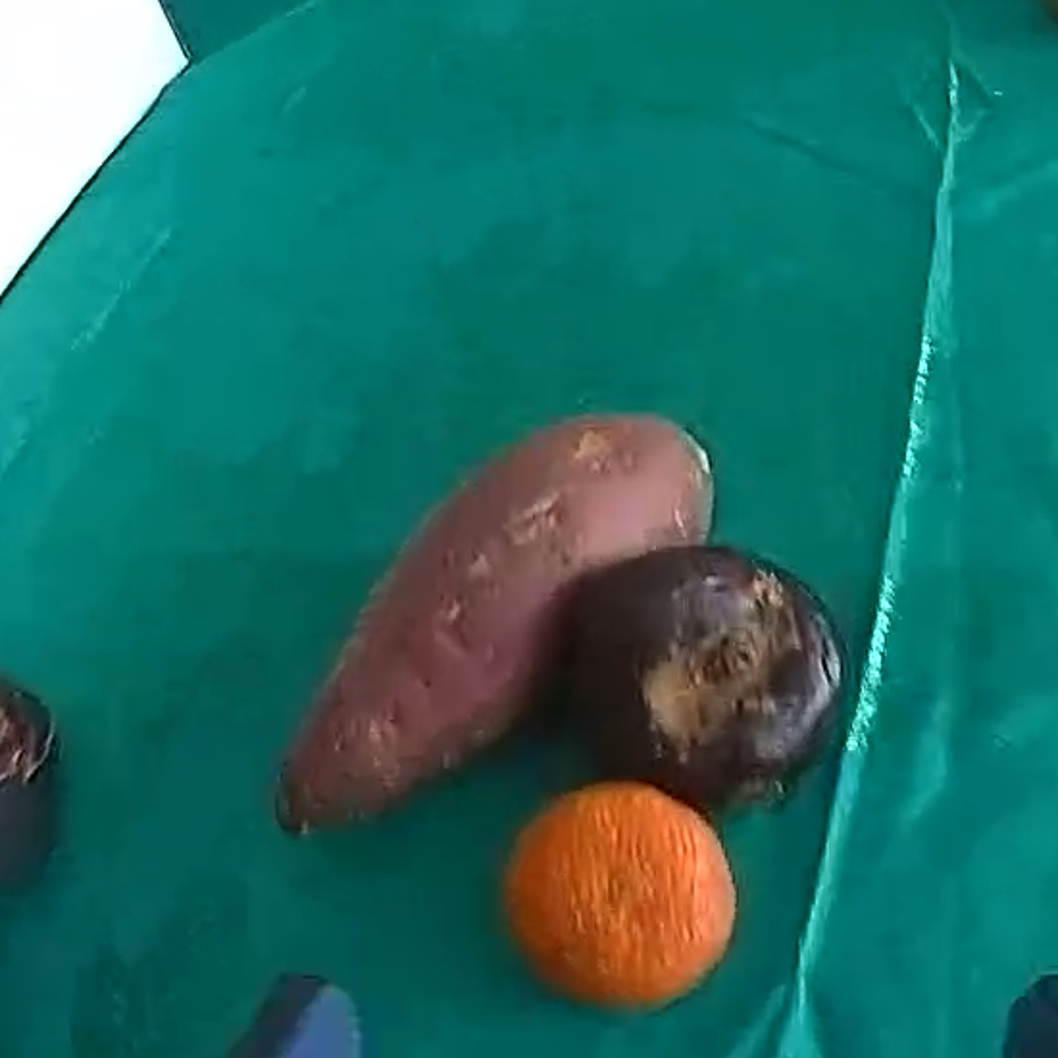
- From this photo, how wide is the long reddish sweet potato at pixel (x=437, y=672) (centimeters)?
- I'd put it at 3.0cm.
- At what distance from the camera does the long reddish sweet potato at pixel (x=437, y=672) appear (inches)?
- The depth is 6.7in.
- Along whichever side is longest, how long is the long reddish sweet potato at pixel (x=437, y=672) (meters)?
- Roughly 0.089m at its longest.
